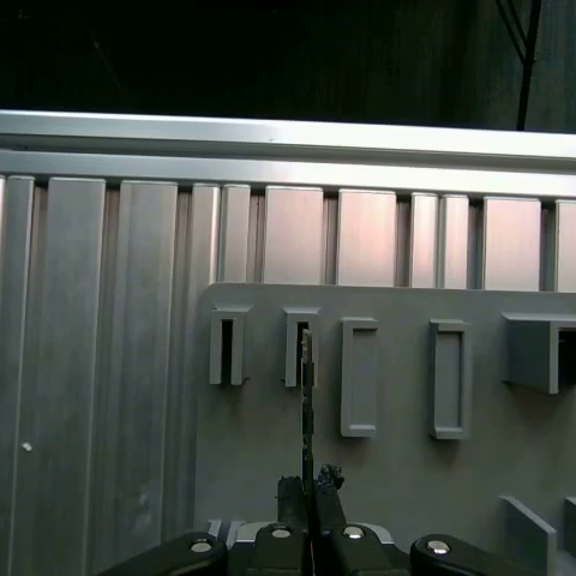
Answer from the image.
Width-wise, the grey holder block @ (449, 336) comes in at 20mm.
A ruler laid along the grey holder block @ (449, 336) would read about 59mm.
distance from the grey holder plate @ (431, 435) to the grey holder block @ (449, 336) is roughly 52mm
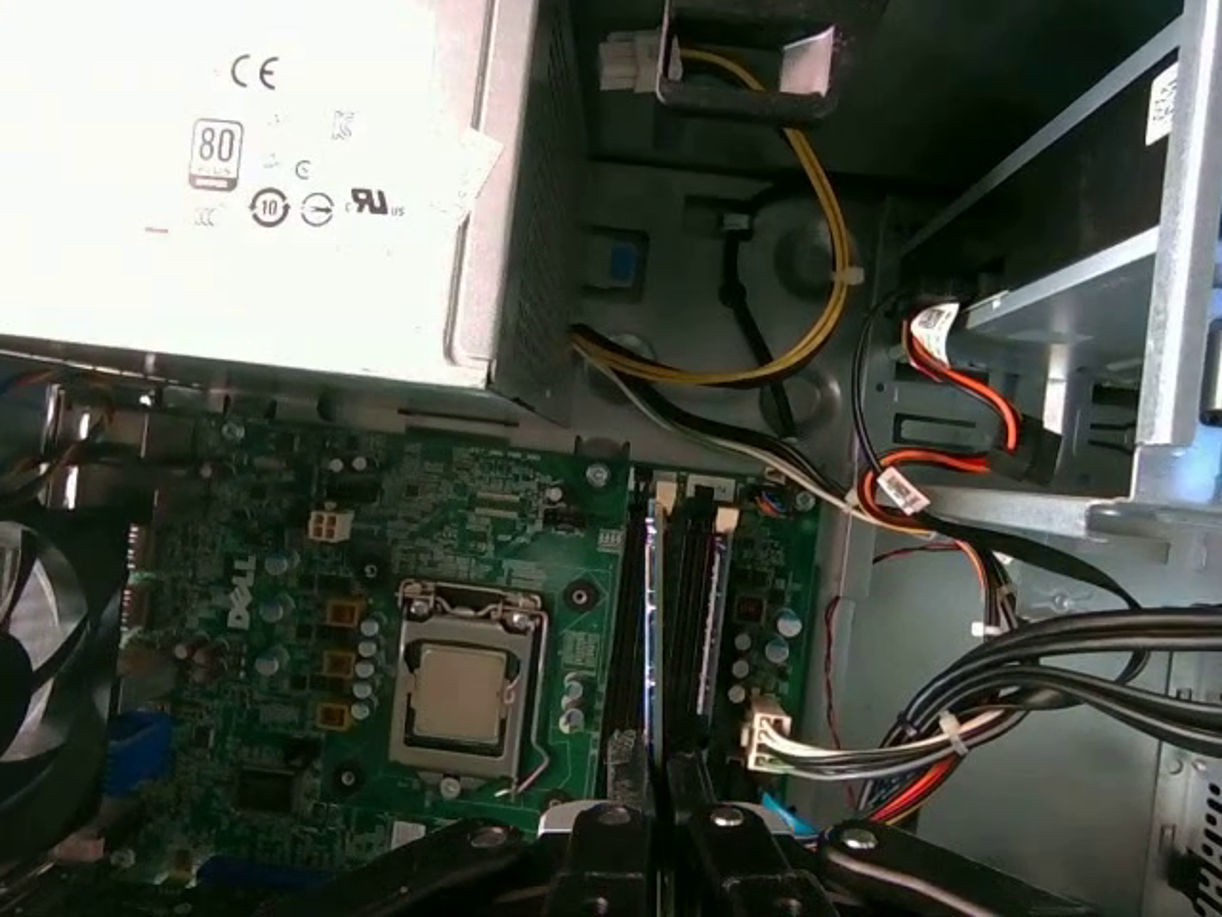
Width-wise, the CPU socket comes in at 49mm.
